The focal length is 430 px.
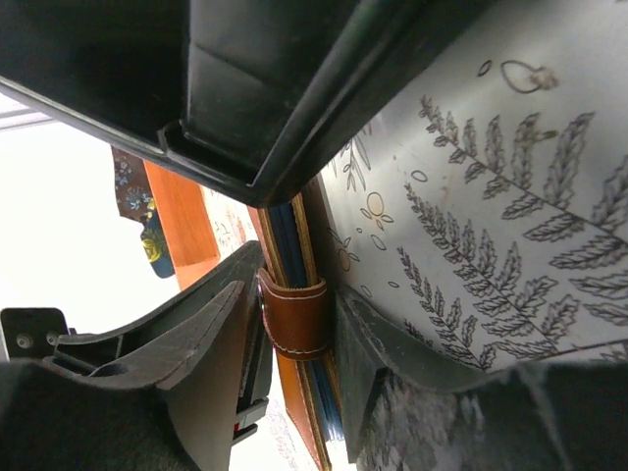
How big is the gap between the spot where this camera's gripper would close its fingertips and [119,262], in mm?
605

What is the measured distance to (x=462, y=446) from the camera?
45mm

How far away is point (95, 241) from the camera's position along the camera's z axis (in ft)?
2.177

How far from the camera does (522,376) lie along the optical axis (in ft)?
0.112

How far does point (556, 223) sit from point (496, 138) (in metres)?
0.017

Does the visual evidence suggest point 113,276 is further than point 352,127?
Yes

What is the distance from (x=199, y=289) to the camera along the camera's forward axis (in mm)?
199

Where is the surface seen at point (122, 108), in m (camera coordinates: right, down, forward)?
(-0.039, -0.026, 0.084)

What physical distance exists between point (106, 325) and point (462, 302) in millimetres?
676

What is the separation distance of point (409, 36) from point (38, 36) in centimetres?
7.7

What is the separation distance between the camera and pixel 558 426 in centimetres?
3.2

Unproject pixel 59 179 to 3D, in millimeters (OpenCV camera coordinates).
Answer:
(-411, -91, 661)

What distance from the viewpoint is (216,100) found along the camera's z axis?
6.7 centimetres

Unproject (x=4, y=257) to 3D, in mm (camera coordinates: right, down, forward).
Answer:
(-472, 34, 617)

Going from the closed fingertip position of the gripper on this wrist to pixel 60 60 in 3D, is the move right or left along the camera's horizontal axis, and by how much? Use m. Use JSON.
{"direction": "left", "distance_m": 0.041}

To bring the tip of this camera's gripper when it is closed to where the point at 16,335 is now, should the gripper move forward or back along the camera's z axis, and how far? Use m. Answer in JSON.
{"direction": "forward", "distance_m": 0.076}

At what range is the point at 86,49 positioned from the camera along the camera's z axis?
0.082 m

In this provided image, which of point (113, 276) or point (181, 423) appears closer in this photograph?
point (181, 423)

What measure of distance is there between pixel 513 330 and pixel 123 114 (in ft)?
0.282

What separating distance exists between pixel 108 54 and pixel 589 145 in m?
0.085

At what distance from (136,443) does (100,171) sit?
0.725 metres

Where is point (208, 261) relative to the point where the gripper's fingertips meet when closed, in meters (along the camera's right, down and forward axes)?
(-0.101, 0.007, 0.289)

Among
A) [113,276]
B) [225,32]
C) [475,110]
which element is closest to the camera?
[225,32]

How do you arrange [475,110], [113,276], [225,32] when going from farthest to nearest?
[113,276]
[475,110]
[225,32]

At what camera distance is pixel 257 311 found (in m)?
0.193

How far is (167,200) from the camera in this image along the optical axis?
436 millimetres
